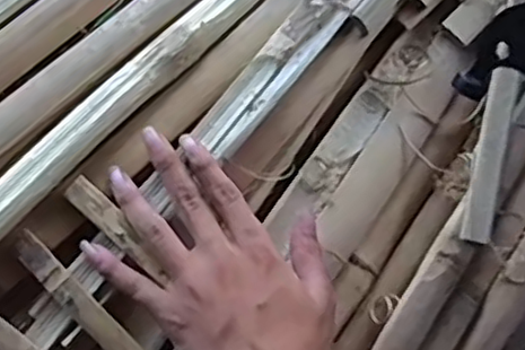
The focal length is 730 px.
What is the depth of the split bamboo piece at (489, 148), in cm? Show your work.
Edges: (506, 71), (472, 243)
Actual size ≈ 12.1 cm
Apparent size = √((506 - 472)² + (243 - 71)²) = 175 px
Depth = focal length · actual size / apparent size = 730 · 12.1 / 175 = 50.5 cm
